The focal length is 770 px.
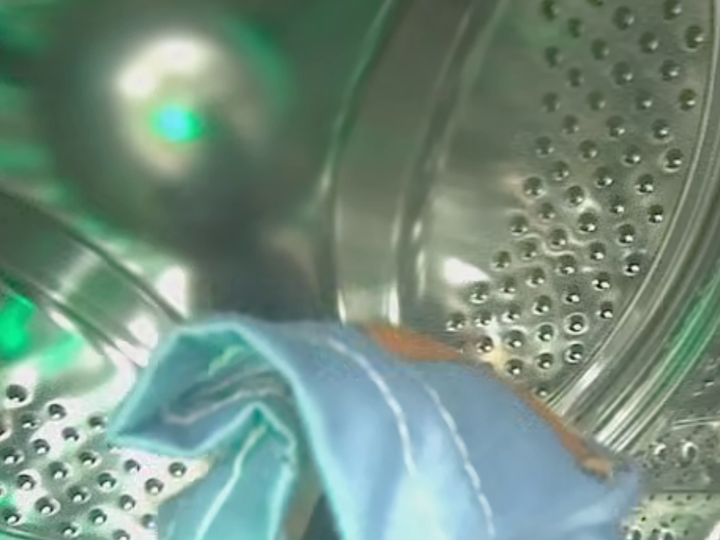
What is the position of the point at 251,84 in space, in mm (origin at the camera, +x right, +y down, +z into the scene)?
(-41, -70, 310)

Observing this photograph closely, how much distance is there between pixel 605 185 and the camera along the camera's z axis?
0.361 m

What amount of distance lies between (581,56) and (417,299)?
0.126 m

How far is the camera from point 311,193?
331 millimetres

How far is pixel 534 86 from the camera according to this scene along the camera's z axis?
1.107 ft

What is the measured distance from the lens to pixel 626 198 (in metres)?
0.364

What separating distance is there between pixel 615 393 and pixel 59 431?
27.1 centimetres

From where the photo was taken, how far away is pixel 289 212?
331 mm

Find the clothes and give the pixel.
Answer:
[411,455]

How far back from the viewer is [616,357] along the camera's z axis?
384 millimetres

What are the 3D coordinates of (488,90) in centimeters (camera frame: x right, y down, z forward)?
(5.4, -7.4, 33.4)

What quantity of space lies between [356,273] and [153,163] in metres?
0.094

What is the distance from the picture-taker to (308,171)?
0.328 metres

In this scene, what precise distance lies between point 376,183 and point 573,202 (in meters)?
0.096

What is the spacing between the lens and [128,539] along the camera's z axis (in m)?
0.384
